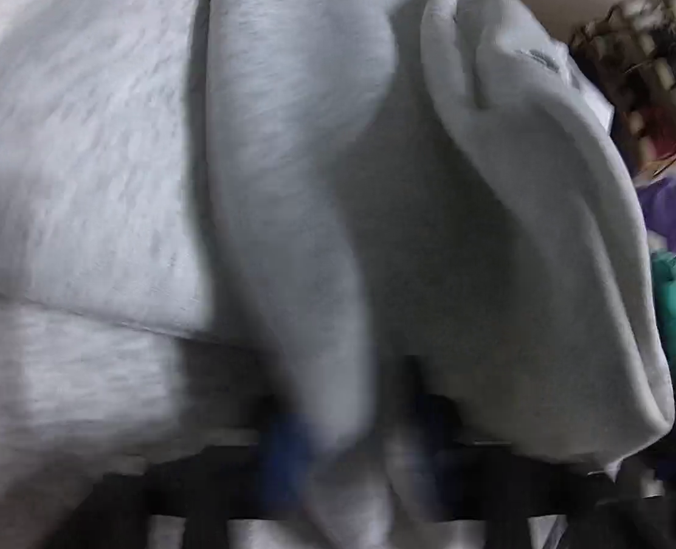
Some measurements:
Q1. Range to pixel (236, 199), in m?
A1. Around 0.105 m.

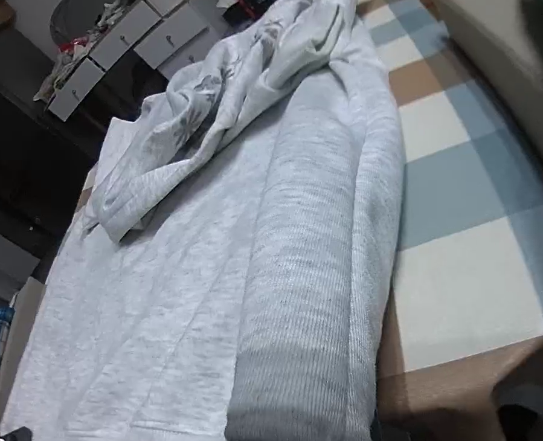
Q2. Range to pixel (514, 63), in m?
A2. Around 0.150 m.

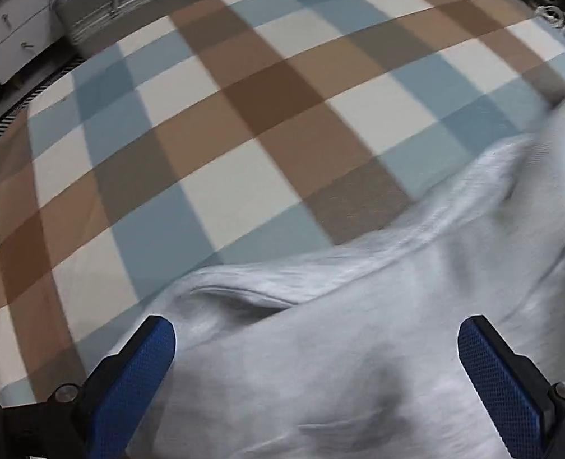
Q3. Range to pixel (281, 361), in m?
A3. Around 0.174 m.

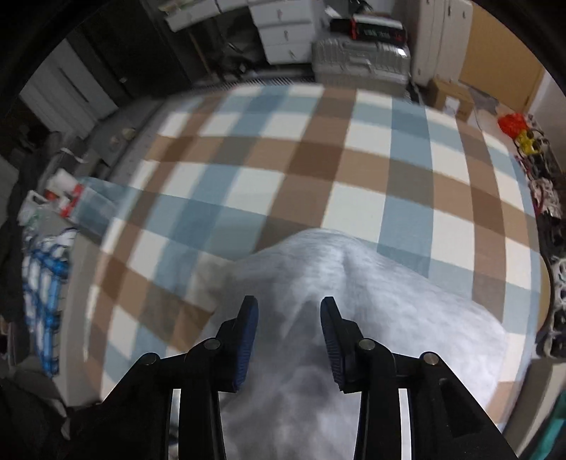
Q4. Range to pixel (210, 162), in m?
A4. Around 0.291 m.

